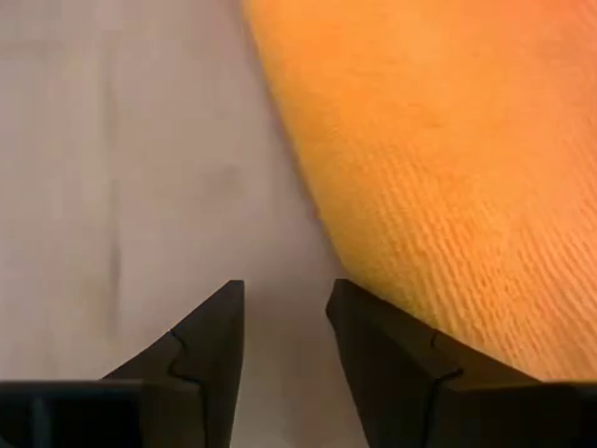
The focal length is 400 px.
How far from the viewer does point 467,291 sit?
9.5 cm

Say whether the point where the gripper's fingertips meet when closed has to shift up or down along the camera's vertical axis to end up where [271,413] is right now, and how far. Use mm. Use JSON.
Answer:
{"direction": "down", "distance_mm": 30}

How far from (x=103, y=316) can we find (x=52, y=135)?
0.058 metres

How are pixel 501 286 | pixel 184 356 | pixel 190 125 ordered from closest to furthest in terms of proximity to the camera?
pixel 184 356 → pixel 501 286 → pixel 190 125

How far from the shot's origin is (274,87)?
11.3 centimetres

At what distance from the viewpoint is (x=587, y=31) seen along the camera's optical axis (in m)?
0.109

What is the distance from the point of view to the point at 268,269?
0.111m

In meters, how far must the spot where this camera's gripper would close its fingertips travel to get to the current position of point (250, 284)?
0.013

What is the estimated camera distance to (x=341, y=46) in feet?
0.348

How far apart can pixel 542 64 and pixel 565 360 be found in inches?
2.84

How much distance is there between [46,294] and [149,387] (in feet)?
0.310

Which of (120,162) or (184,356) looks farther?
(120,162)

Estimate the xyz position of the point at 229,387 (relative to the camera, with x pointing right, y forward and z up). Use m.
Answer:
(-0.014, 0.080, -0.033)

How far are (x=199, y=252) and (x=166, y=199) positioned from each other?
0.018m

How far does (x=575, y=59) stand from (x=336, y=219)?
0.237 ft

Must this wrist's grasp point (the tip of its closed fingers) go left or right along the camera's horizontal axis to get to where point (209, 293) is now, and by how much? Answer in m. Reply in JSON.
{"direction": "left", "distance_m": 0.024}

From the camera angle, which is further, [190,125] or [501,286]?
[190,125]

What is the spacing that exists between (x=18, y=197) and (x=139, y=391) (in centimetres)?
10.9

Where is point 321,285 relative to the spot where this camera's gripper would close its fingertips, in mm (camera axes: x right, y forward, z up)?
(6, 1, 2)

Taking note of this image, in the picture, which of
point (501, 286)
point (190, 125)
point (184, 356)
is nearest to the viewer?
point (184, 356)

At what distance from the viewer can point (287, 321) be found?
10.9 centimetres

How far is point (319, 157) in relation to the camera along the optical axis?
10.5 cm

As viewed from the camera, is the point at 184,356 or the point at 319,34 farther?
the point at 319,34

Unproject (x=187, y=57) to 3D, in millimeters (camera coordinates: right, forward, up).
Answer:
(-34, 122, 51)

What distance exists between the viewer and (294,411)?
10.5 cm

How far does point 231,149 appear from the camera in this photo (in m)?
0.117

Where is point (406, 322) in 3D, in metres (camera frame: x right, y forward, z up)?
(0.021, 0.082, -0.019)
